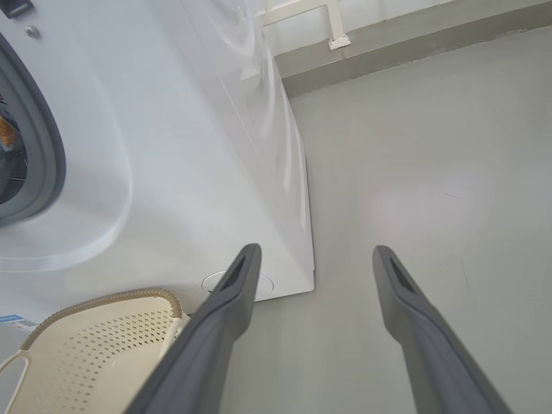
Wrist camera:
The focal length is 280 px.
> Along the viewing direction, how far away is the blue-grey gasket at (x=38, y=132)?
10.2 in
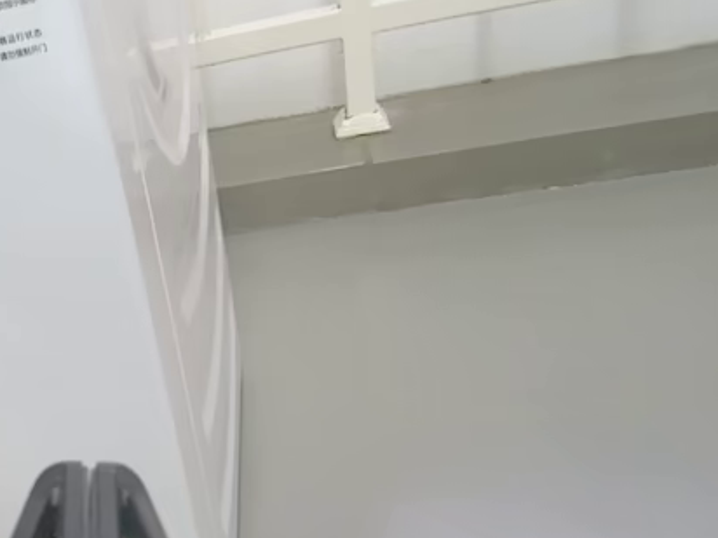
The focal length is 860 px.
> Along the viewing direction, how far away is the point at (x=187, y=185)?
22.5 in
